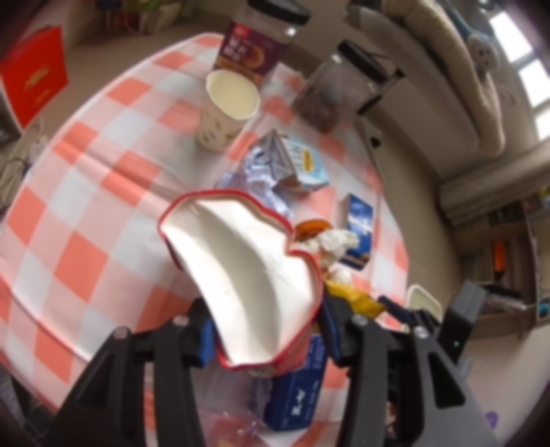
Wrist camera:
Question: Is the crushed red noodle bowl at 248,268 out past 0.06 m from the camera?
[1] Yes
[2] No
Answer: [1] Yes

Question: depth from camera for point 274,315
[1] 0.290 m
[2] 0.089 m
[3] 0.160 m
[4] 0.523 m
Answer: [2] 0.089 m

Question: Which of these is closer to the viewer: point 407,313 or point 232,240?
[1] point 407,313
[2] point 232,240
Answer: [2] point 232,240

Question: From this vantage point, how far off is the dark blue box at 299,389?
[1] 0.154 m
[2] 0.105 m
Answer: [1] 0.154 m

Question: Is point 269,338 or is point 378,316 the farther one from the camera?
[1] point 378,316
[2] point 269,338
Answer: [1] point 378,316

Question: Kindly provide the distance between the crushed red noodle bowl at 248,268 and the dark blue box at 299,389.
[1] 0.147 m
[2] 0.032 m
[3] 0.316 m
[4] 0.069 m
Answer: [1] 0.147 m

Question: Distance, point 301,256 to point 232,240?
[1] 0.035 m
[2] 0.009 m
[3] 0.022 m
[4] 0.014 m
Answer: [1] 0.035 m

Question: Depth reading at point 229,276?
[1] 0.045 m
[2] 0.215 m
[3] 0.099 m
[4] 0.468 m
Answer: [3] 0.099 m

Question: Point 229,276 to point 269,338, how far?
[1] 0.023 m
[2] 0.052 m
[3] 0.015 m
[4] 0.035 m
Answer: [4] 0.035 m

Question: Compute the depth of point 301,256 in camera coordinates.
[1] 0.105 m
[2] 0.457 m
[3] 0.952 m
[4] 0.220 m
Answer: [1] 0.105 m

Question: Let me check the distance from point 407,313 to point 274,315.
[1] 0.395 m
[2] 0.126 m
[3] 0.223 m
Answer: [3] 0.223 m

